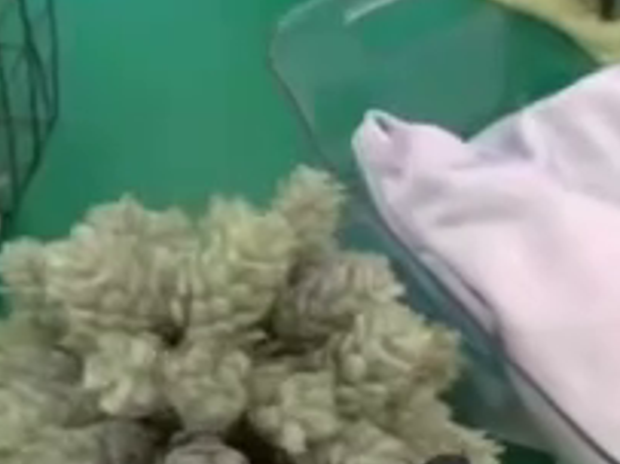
Question: Could you estimate how much farther the spot at (551, 428) is from the camera than the spot at (4, 404)?
Answer: The spot at (551, 428) sits 4.8 centimeters further back.

Question: How far into the scene is the spot at (239, 245), counting from the camera?
Answer: Around 24.0 centimeters.

Question: From where the camera sits, does the spot at (435, 87) lie nearer than the spot at (407, 413)?
Answer: nope

Question: i need the depth for the spot at (68, 172)
Answer: Depth: 47.1 centimeters.

Question: Camera distance of the spot at (7, 206)?
Answer: 44.9 centimeters or so.

Question: Estimate, in the real 3D scene, the distance from the spot at (407, 413) to the spot at (7, 206).
Answer: Close to 26.2 centimeters.

Question: Could you work out the distance between the spot at (68, 172) and the spot at (4, 404)?
Answer: Just about 23.5 centimeters.

